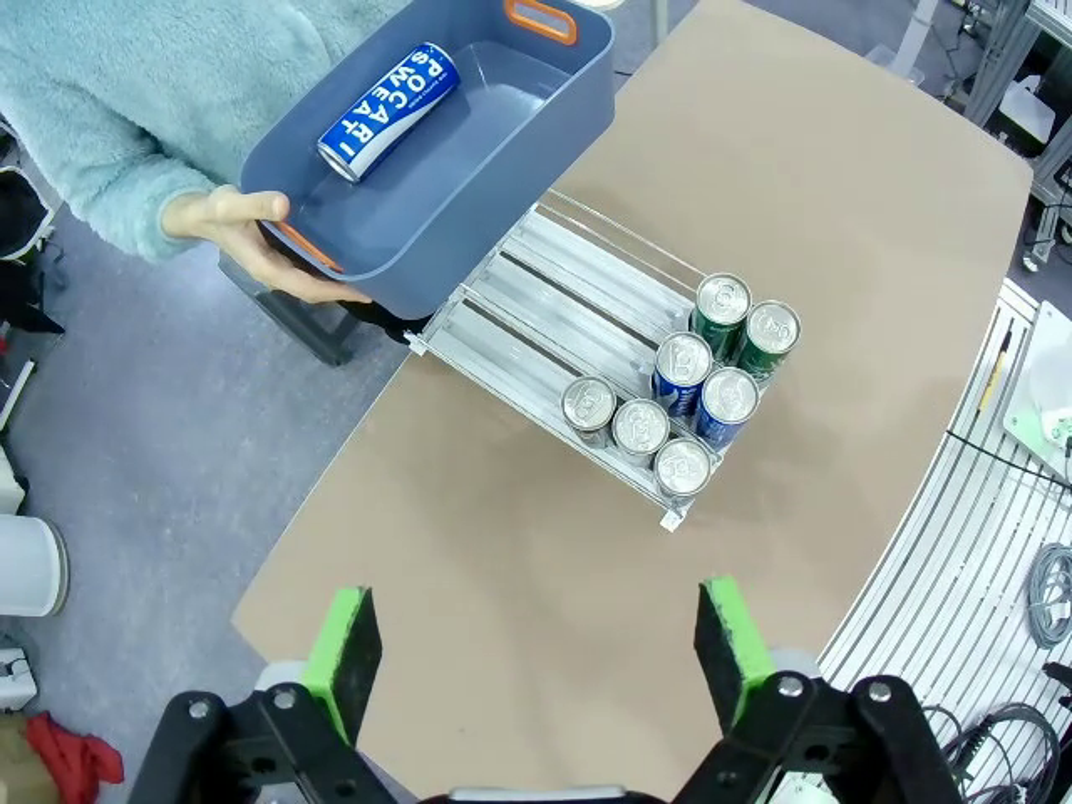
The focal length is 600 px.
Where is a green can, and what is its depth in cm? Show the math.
Pixel: (724, 297)
Edge pixels: (694, 311), (743, 325)
Apparent span = √((743 − 694)² + (325 − 311)²) = 51 px
Actual span ≈ 4.7 cm
Distance = focal length × actual span ÷ apparent span = 600 × 4.7 ÷ 51 = 55.3 cm
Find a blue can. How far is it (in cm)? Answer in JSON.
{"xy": [422, 79], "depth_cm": 45.8}
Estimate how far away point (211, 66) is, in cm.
44.9
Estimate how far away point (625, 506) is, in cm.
64.9
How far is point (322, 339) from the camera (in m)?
1.588
